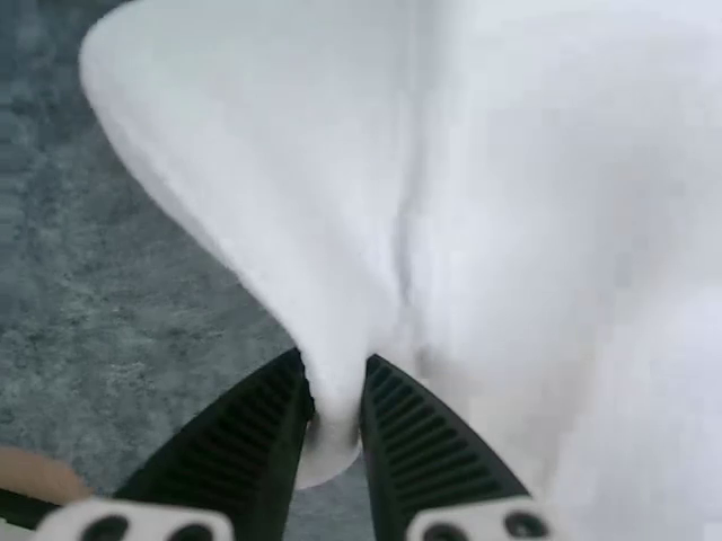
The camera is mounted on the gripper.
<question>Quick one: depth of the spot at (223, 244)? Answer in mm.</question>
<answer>Approximately 117 millimeters.</answer>
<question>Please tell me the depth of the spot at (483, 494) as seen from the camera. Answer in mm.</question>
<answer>82 millimeters.</answer>
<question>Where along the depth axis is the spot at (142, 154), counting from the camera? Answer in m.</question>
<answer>Depth: 0.108 meters.</answer>
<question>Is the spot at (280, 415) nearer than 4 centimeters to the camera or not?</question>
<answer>no</answer>
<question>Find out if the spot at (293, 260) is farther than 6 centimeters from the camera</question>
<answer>yes</answer>
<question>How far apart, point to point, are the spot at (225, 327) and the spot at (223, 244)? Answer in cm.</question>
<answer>I get 2.7 centimeters.</answer>
